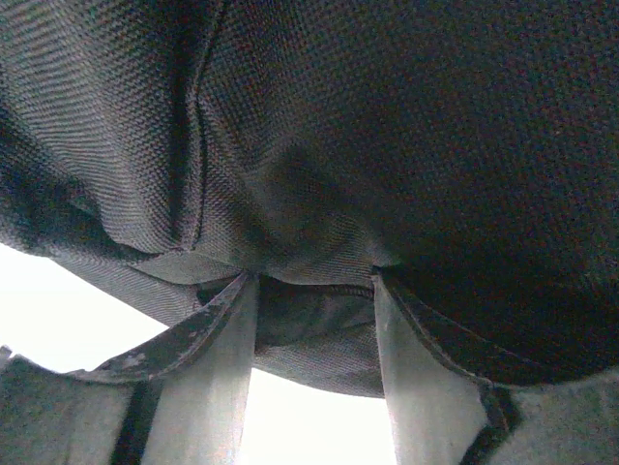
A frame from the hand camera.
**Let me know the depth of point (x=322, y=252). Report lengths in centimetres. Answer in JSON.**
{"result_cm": 13.8}

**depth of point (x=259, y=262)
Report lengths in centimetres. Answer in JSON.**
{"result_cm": 14.3}

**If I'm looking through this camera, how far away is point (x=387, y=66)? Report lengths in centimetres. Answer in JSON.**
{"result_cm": 9.1}

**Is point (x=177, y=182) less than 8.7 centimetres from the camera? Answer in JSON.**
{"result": false}

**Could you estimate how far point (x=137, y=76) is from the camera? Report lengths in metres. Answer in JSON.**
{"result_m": 0.102}

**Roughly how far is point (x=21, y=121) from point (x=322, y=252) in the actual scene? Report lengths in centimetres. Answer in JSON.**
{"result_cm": 9.9}

